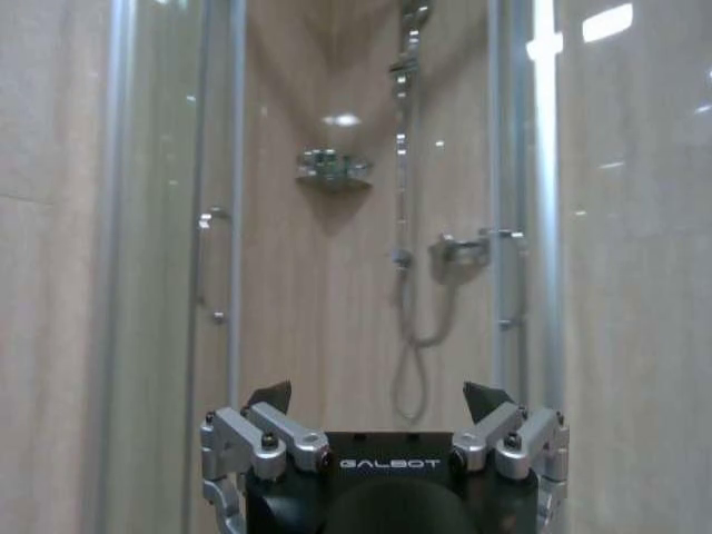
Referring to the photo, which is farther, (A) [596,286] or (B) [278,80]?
(B) [278,80]

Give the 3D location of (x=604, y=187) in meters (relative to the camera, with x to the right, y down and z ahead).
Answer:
(0.694, -0.182, 1.019)

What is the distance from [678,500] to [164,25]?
1.600 metres

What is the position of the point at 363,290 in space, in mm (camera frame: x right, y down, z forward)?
(13, 53, 1456)

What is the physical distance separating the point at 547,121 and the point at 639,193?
0.284 m

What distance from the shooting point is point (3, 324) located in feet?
2.440

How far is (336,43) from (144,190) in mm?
994

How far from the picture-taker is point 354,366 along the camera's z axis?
1454mm

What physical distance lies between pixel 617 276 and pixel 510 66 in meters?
0.551

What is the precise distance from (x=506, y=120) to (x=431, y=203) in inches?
21.04

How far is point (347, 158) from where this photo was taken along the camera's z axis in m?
1.443

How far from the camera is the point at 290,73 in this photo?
138.0cm

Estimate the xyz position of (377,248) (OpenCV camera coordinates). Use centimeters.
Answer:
(7.0, -7.3, 143.2)

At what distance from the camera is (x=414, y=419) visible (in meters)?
1.286

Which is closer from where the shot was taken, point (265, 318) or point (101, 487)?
point (101, 487)

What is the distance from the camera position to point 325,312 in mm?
1551

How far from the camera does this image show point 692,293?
90.2cm

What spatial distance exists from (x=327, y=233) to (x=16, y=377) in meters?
1.037

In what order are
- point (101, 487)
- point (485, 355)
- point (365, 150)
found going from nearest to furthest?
point (101, 487) → point (485, 355) → point (365, 150)

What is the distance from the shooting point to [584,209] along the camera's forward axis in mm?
1044

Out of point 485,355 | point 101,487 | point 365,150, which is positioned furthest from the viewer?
point 365,150

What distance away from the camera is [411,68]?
1.347 meters
